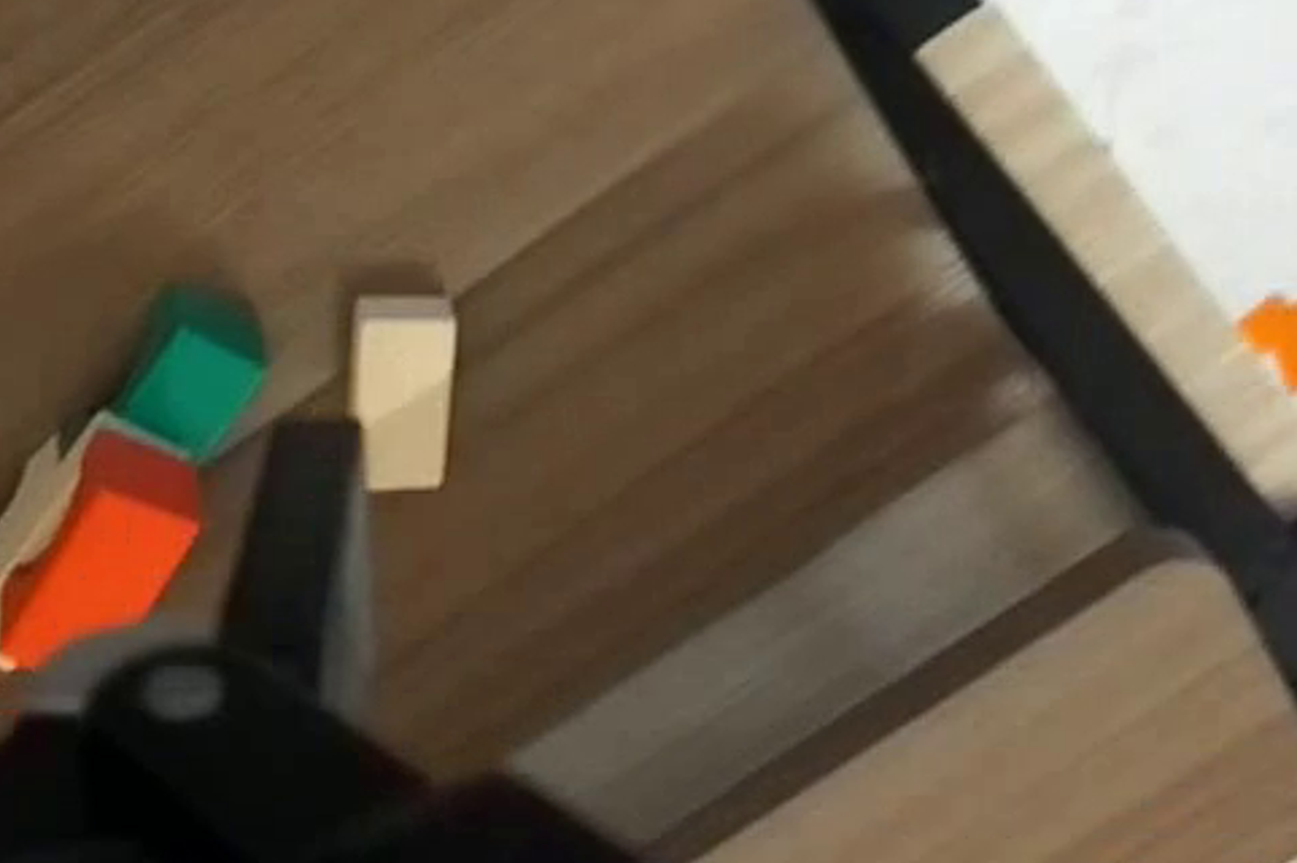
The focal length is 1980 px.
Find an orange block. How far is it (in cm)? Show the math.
Position in the image: (90, 589)
Edges: (49, 656), (164, 451)
Apparent span = √((164 - 49)² + (656 - 451)²) = 235 px
Actual span ≈ 6.5 cm
Depth = focal length · actual span / apparent span = 1980 · 6.5 / 235 = 54.8 cm
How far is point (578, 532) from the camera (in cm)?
63.8
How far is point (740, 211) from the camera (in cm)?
59.5
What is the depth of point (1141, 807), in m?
0.679
